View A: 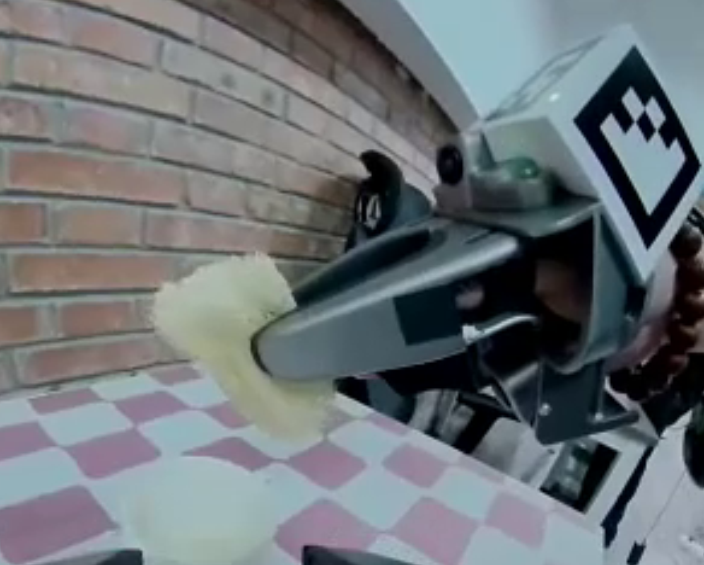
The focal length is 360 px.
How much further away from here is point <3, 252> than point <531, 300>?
about 147 mm
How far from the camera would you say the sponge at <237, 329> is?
about 142 mm
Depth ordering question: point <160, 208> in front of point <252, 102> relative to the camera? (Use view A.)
yep
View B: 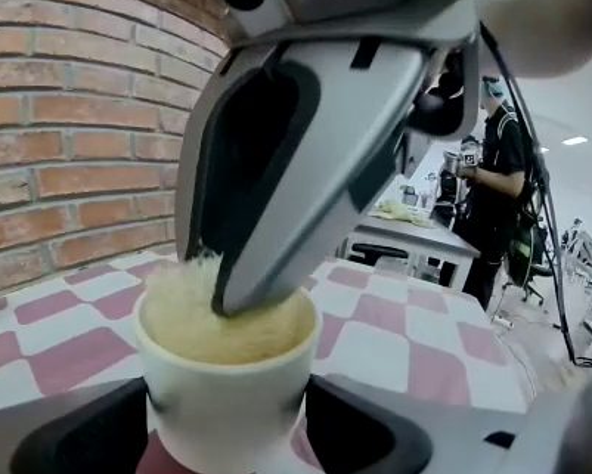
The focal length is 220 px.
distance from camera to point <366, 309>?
about 301 mm
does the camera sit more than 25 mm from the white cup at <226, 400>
yep
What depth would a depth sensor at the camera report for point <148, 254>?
about 381 mm
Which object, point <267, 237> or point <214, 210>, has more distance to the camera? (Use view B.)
point <214, 210>
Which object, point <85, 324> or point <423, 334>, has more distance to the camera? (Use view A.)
point <85, 324>
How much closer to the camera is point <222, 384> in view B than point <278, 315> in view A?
96 mm
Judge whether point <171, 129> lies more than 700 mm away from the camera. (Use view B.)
nope
